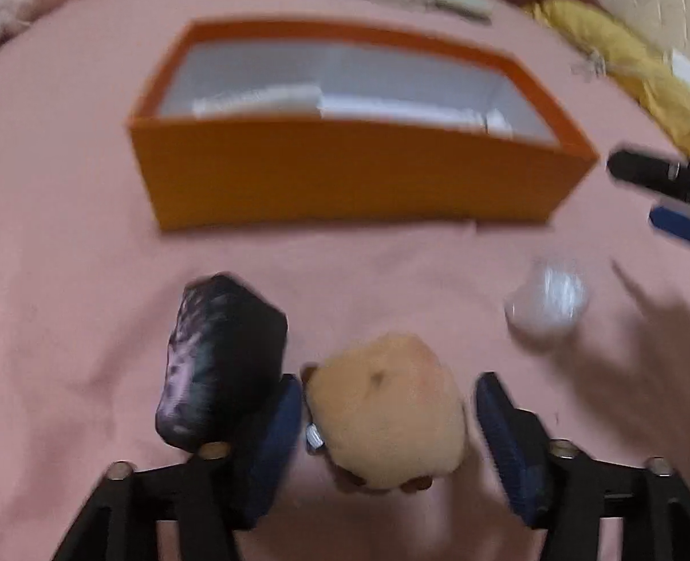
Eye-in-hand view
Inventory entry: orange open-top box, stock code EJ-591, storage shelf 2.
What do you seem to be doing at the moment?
Apparently grasping a small plush toy

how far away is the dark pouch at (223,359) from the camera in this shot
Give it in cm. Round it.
11 centimetres

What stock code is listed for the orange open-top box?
EJ-591

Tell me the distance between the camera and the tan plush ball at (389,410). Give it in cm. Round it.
10 centimetres

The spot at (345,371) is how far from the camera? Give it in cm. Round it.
11 centimetres

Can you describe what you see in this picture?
My gripper is around a tan plush toy on a pink cloth, with a dark object to its left, a small whitish lump to its right and an open orange box behind.

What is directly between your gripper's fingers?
A tan plush toy

